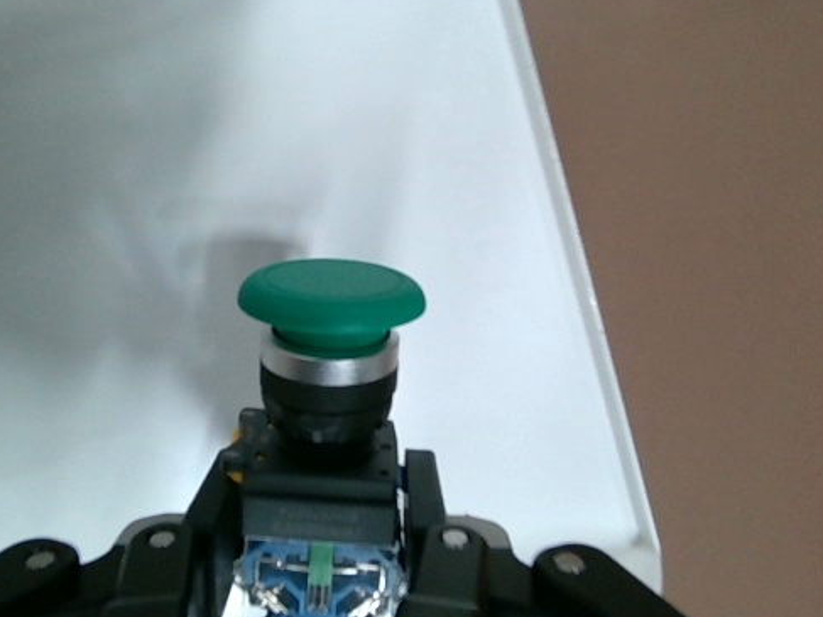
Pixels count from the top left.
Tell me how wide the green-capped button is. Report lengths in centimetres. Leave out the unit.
3.7
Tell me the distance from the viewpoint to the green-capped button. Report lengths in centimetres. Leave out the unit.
12.9
